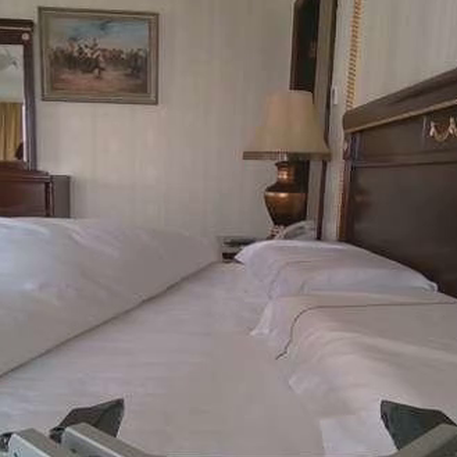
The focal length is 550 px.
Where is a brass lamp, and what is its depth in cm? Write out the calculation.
Pixel: (286, 136)
Edge pixels: (269, 98), (303, 210)
Span in pixels = √((303 − 269)² + (210 − 98)²) = 117 px
True span ≈ 57.7 cm
Distance = focal length × true span ÷ span in pixels = 550 × 57.7 ÷ 117 = 271.2 cm
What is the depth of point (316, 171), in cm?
291.3
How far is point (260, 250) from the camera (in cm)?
197.8
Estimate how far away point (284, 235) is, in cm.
248.2
